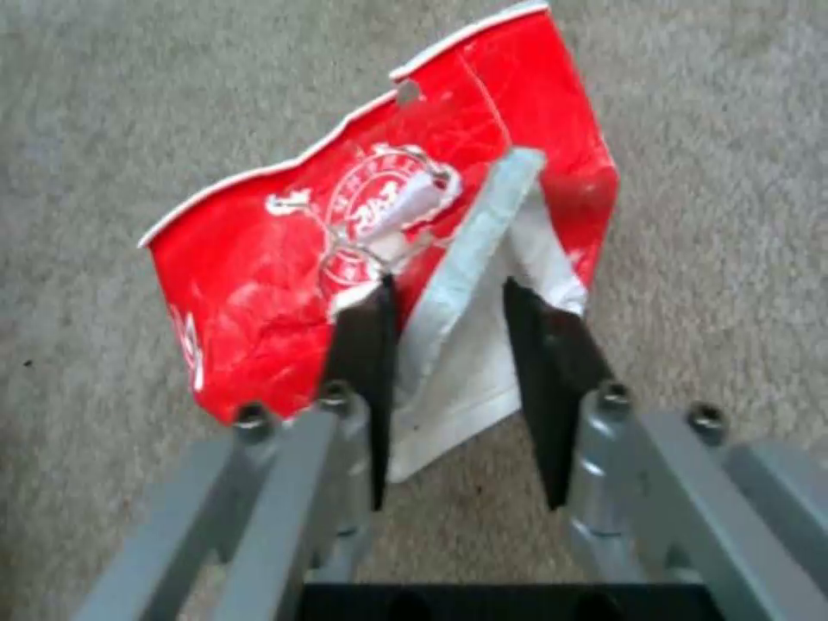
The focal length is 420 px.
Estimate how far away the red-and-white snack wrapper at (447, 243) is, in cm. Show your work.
True size: about 14.0 cm
Edges: (198, 401), (604, 145)
Size in pixels = sqrt((604 - 198)^2 + (401 - 145)^2) = 480 px
Depth = focal length * true size / size in pixels = 420 * 14.0 / 480 = 12.2 cm
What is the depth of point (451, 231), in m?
0.13
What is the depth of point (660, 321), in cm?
14.2
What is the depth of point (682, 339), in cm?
14.0
